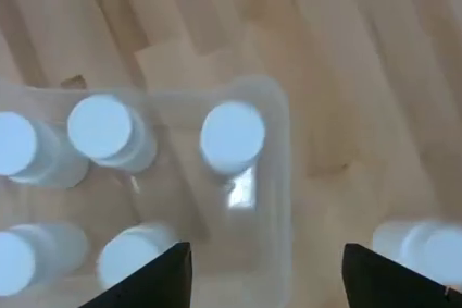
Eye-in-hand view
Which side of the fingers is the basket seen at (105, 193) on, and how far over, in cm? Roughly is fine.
11 cm to the left
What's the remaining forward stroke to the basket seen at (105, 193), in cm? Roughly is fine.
14 cm
